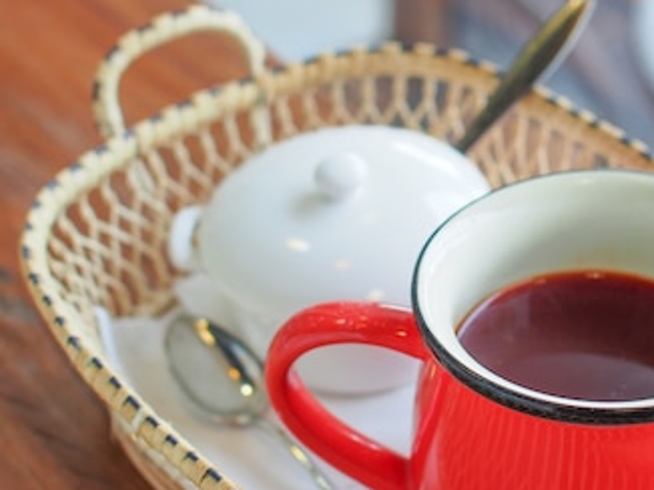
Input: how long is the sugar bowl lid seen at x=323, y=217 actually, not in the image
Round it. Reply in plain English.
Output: That's around 8 centimetres.
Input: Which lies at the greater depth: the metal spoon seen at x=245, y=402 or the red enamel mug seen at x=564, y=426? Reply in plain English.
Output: I'd go with the metal spoon.
